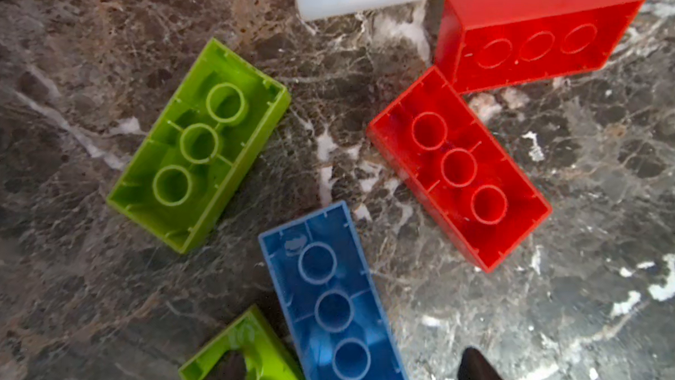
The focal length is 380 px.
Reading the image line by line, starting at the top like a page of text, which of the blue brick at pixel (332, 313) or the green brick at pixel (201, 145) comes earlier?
The green brick
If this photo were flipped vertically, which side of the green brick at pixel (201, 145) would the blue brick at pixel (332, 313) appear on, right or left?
Right
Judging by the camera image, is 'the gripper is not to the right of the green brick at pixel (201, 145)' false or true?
False
